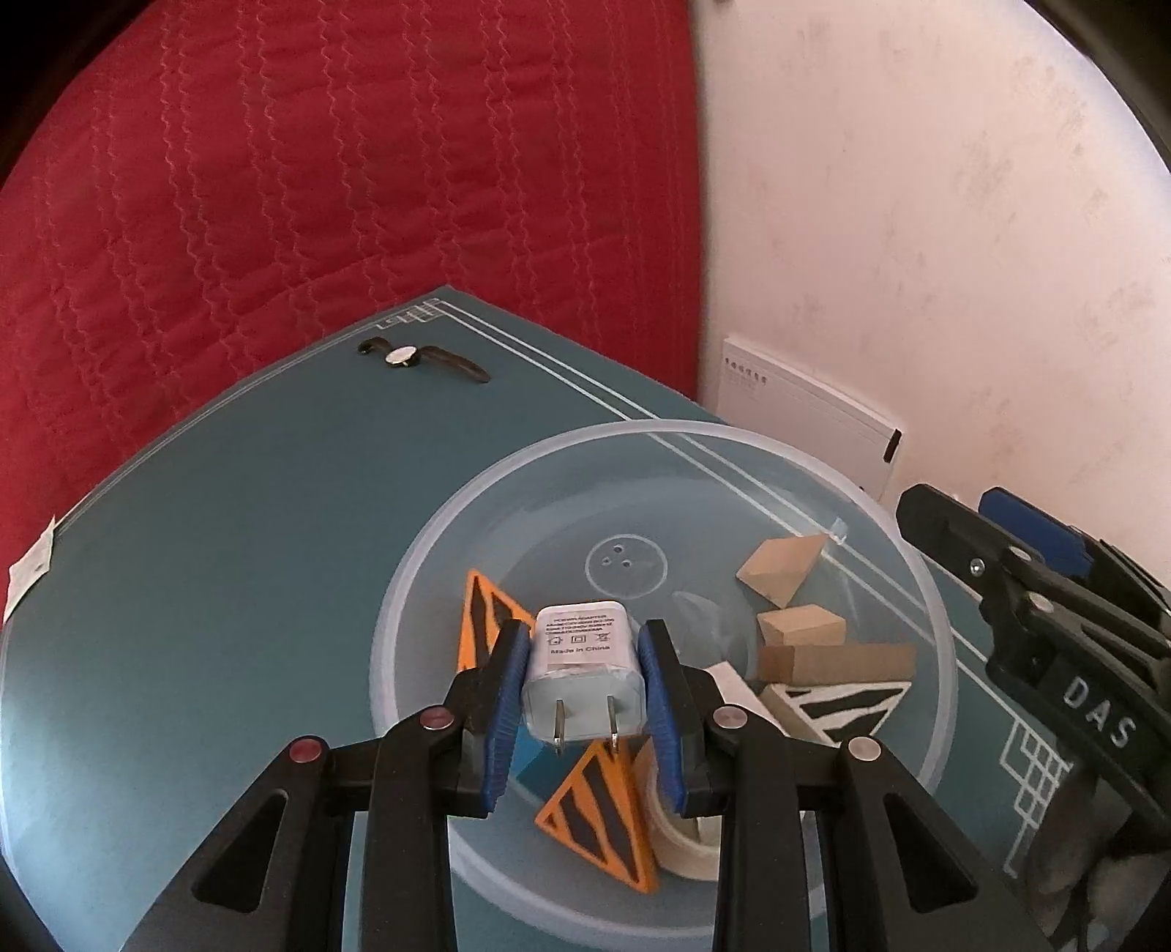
1. Tell me how wide the white charger plug @ (583, 685) is. Roughly is fine.
roughly 3 centimeters
2. how far away is the white charger plug @ (583, 685) from the camera in this shot
Roughly is fine.
roughly 10 centimeters
